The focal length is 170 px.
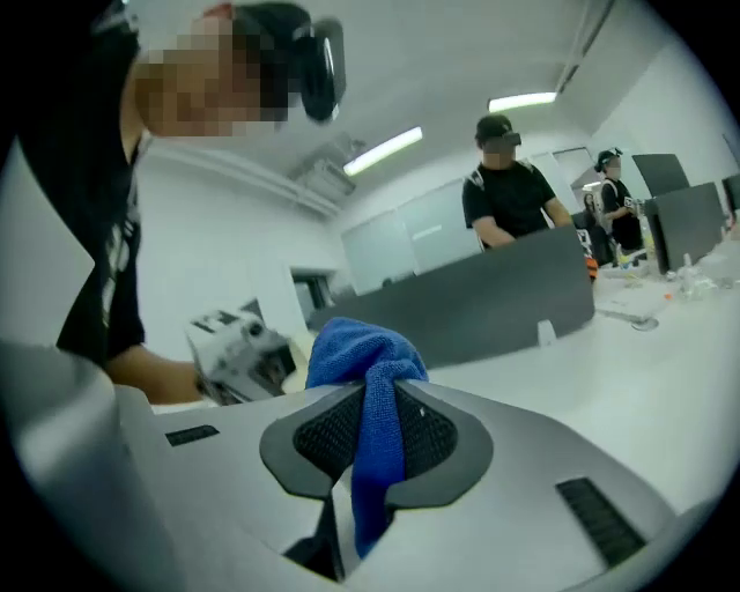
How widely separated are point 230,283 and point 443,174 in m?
3.143

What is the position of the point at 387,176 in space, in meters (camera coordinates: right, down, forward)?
(0.153, -1.959, 2.560)

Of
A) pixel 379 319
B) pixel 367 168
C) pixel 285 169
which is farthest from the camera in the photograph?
pixel 367 168

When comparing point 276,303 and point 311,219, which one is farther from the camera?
point 311,219

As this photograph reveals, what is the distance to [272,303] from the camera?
188.9 centimetres

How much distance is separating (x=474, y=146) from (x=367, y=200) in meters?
1.955

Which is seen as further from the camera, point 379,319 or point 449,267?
point 379,319

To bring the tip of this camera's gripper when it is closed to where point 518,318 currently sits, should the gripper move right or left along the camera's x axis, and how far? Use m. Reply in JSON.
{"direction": "right", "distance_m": 0.327}

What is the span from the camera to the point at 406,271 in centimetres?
270.1

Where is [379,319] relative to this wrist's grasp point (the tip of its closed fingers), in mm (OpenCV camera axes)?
(10, 14, 360)

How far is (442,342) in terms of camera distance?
41.4 cm

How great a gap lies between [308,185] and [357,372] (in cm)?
288.6

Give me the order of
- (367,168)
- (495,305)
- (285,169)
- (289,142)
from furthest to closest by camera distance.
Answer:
(367,168) → (285,169) → (289,142) → (495,305)

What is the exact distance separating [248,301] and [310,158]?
2.317 metres

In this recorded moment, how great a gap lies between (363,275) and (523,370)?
279.4 cm

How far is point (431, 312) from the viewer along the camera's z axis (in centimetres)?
41.3

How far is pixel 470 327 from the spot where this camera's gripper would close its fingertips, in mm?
356

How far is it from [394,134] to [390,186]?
0.955 metres

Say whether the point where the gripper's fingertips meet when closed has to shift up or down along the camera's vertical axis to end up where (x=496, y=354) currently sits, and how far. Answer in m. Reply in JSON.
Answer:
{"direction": "down", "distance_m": 0.092}

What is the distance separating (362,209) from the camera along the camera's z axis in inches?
110.83

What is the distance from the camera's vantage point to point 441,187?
2.311 meters

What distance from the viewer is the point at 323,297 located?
10.816 feet

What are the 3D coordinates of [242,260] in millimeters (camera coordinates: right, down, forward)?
(-1563, -392, 1689)

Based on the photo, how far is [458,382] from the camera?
0.359 meters

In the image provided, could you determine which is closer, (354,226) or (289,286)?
(289,286)

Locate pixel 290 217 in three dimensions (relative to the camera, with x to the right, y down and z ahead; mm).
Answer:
(-1514, -1329, 2687)

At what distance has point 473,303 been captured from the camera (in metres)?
0.373
